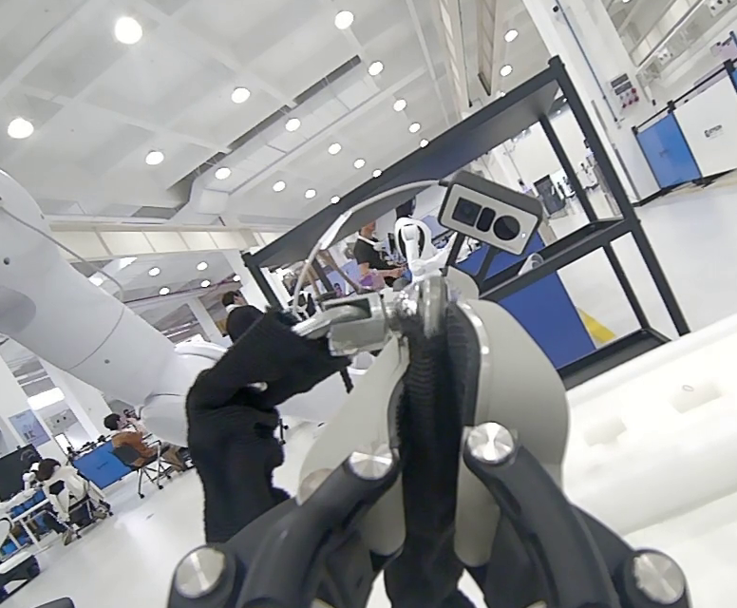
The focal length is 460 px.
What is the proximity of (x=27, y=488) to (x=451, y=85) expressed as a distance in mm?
6751

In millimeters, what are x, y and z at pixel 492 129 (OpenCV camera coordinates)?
(275, -405, 1068)

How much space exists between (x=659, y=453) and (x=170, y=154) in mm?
6659

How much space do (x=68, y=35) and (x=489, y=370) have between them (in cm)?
504.2

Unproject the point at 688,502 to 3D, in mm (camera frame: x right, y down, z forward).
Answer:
(240, 152, 303)

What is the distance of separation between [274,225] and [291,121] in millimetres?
1472

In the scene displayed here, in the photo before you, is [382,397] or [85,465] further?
[85,465]

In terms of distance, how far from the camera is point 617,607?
0.056m

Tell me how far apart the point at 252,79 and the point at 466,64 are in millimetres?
2764

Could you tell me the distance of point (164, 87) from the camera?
5093 mm

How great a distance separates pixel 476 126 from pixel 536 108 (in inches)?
6.84

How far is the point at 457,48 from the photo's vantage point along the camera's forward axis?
588.1cm

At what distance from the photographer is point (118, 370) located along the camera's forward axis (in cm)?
49.4

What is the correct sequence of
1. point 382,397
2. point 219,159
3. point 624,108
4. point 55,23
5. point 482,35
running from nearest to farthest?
point 382,397
point 55,23
point 624,108
point 482,35
point 219,159

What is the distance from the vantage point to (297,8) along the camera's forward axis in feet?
16.069

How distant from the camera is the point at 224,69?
5230 millimetres

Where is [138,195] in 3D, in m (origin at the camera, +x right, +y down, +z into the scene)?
(-2.981, -1.357, 6.389)

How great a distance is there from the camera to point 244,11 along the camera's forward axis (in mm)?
4665

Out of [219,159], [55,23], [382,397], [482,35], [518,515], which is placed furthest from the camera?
[219,159]

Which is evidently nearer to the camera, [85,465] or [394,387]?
[394,387]

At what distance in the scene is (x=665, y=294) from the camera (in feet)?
2.842

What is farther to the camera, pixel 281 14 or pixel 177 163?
pixel 177 163

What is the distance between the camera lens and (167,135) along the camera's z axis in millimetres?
5762
